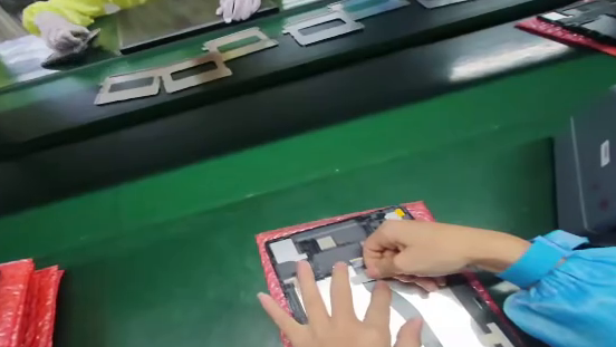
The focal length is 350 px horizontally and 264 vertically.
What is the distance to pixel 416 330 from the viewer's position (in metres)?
0.292

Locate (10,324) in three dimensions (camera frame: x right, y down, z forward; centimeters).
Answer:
(-26.4, 17.7, 26.7)

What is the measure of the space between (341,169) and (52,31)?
0.850 meters

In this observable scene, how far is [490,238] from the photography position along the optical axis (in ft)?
0.890

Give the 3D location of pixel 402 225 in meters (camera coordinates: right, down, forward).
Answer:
(0.077, 0.059, 0.302)

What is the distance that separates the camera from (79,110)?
808 mm

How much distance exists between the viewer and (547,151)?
438 millimetres

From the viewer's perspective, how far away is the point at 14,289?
0.956ft

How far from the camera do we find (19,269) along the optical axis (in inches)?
12.31

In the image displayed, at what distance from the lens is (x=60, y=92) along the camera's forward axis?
2.634ft

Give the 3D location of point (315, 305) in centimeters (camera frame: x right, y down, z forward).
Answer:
(0.5, 14.9, 29.0)

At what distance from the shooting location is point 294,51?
713mm

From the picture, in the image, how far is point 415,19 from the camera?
75.0 centimetres
